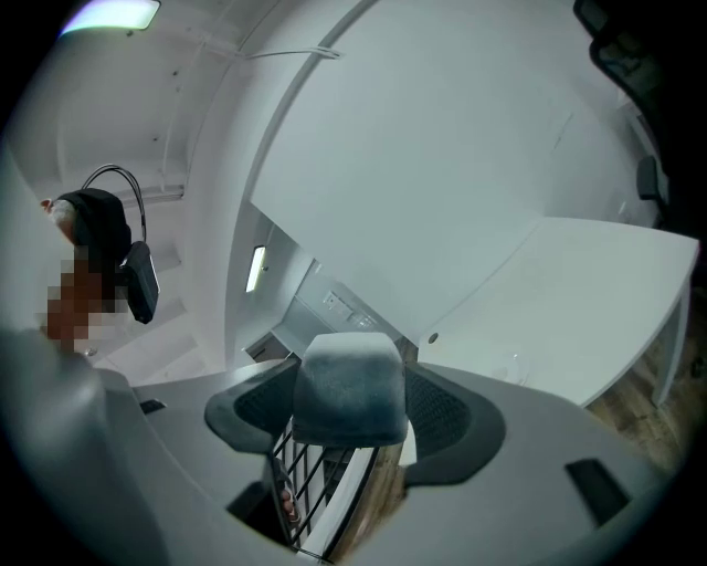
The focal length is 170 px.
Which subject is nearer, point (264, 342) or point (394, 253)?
point (394, 253)

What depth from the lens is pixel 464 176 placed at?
562 mm

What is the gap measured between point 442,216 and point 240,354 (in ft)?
18.283

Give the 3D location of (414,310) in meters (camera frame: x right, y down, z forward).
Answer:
(0.327, 0.157, 0.860)

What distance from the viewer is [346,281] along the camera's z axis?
38.17 inches

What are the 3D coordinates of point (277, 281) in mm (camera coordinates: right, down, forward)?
(-1991, 12, 4158)

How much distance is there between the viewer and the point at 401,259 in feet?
2.628

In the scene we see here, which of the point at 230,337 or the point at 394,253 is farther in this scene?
the point at 230,337

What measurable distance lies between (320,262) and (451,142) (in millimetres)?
906

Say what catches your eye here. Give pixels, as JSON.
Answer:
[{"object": "small grey-blue block", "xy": [351, 387]}]

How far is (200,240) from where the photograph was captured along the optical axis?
1507 mm

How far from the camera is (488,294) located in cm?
59.1

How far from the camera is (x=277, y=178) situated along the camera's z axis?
0.911 m

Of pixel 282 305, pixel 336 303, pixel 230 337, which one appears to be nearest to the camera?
pixel 230 337

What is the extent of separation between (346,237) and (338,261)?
0.149 m

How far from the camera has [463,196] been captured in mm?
594

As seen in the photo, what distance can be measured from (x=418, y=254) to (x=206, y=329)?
3755 millimetres

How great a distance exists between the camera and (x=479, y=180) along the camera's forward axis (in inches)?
21.31
